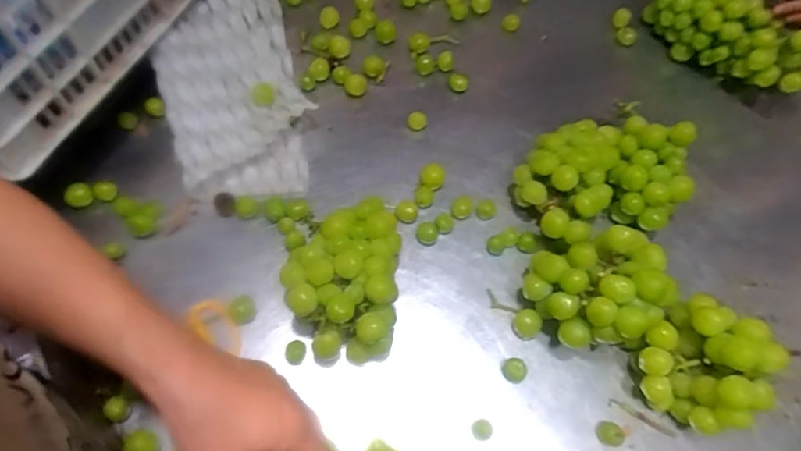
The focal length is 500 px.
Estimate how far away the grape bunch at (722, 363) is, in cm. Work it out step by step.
Edge pixels: (645, 335), (775, 398)
True span ≈ 13.5 cm
Span in the image = √((775 − 645)² + (398 − 335)²) = 144 px
Distance = focal length × true span / span in the image = 500 × 13.5 / 144 = 46.9 cm
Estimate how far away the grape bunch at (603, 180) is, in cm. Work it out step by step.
Edge pixels: (515, 168), (694, 191)
True span ≈ 20.7 cm
Span in the image = √((694 − 515)² + (191 − 168)²) = 180 px
Distance = focal length × true span / span in the image = 500 × 20.7 / 180 = 57.5 cm
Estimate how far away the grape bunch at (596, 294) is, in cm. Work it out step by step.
Edge pixels: (521, 288), (678, 288)
True span ≈ 15.3 cm
Span in the image = 678 − 521 = 157 px
Distance = focal length × true span / span in the image = 500 × 15.3 / 157 = 48.7 cm
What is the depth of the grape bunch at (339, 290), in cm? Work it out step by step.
Edge pixels: (365, 198), (365, 362)
True span ≈ 16.3 cm
Span in the image = 362 − 198 = 164 px
Distance = focal length × true span / span in the image = 500 × 16.3 / 164 = 49.7 cm
